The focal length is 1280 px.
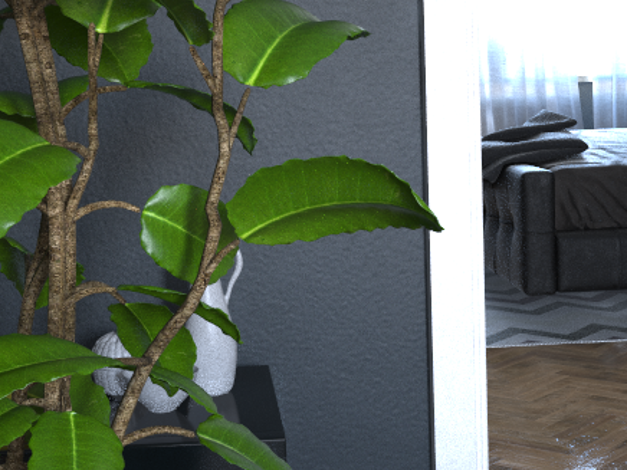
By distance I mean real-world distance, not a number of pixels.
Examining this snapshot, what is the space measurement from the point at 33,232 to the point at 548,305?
2.89 metres

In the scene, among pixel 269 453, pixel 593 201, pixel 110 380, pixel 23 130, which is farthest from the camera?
pixel 593 201

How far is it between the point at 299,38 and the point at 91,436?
17.3 inches

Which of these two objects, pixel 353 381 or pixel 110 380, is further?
pixel 353 381

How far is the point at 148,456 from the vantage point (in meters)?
1.80

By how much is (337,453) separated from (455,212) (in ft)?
1.63

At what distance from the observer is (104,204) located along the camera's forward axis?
124cm

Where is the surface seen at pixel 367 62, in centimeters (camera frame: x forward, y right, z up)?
(229, 10, 31)

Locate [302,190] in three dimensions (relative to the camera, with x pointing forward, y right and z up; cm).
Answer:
(113, -1, 4)

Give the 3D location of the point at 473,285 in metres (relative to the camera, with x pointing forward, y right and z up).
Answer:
(2.33, 0.29, -0.09)

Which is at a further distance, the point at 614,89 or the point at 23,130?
the point at 614,89

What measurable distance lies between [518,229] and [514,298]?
84 centimetres

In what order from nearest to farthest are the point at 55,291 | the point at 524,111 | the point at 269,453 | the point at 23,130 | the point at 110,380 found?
the point at 23,130
the point at 55,291
the point at 269,453
the point at 110,380
the point at 524,111

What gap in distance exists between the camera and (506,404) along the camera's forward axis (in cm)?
344

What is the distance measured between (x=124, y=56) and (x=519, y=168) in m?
2.96

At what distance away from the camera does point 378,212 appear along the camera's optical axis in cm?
114

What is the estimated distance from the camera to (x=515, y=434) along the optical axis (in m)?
3.16

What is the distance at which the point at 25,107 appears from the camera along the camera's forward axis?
1349 millimetres

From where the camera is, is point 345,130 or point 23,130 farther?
point 345,130

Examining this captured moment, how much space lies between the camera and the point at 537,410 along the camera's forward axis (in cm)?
338

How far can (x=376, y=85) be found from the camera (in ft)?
7.53

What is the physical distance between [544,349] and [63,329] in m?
3.05

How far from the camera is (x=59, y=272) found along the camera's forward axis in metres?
1.18
